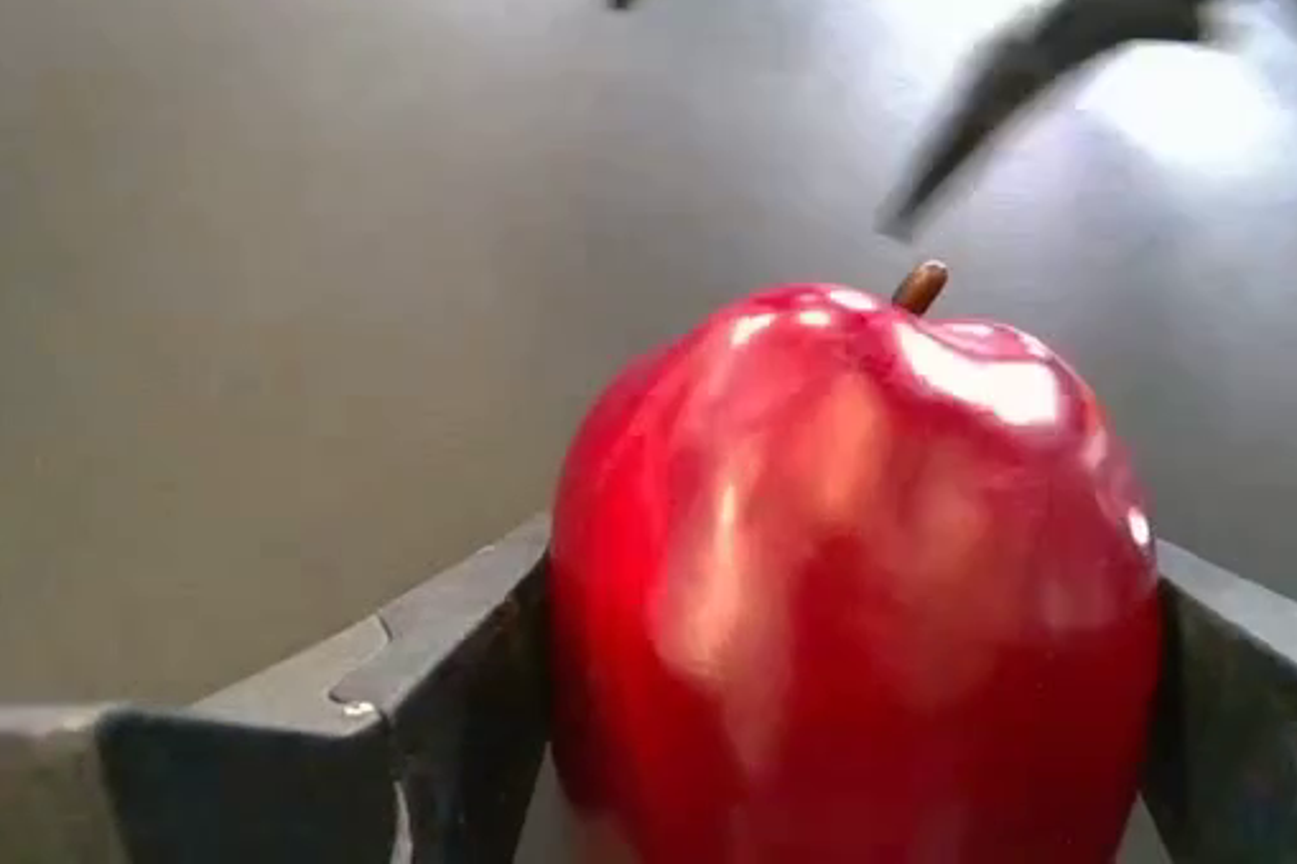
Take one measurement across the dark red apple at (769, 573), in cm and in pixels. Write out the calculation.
True size ≈ 6.1 cm
Endpoints: (551, 573), (1155, 573)
Size in pixels = 1155 - 551 = 604 px
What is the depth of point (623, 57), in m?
0.210
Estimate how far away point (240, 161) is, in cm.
17.2
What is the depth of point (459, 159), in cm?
18.6
